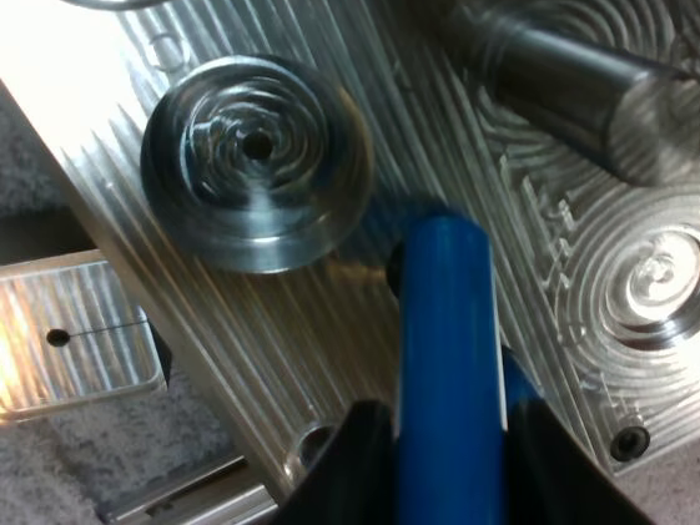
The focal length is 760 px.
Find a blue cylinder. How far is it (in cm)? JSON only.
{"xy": [451, 419], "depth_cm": 10.3}
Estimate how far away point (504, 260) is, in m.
0.156
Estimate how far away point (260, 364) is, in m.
0.153
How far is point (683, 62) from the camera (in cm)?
14.8
